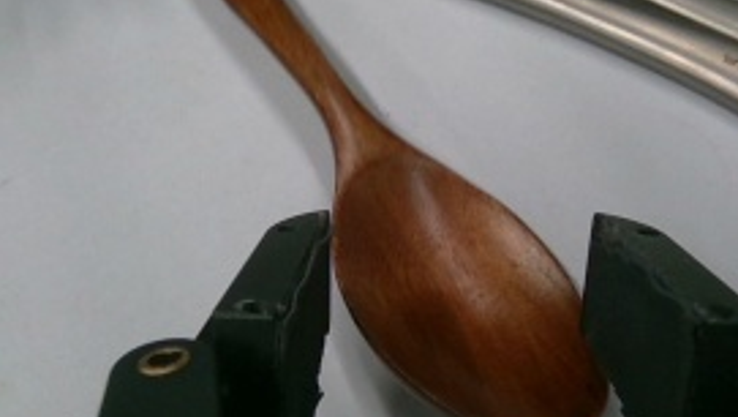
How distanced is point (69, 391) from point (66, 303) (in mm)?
21

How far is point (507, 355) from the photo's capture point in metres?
0.090

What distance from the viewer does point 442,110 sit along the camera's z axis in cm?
14.4

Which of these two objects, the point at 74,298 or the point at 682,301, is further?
the point at 74,298

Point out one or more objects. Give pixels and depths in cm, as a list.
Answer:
- wooden spoon [434,282]: 9.8 cm

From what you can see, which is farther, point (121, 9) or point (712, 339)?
point (121, 9)

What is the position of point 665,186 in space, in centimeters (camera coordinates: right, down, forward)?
(6.3, -0.5, 12.2)

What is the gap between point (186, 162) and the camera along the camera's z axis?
0.155 meters

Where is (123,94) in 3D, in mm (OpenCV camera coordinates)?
(-69, -32, 171)

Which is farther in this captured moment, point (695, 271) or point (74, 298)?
point (74, 298)

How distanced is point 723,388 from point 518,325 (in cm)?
3.3

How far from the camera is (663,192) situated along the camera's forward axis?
0.122 meters

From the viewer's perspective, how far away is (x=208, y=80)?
166mm

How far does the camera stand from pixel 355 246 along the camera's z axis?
0.105 meters

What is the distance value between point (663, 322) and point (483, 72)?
9.2 cm

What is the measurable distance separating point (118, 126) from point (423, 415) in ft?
0.373

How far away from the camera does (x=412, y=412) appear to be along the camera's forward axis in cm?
11.4

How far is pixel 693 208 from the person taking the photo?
0.119 metres
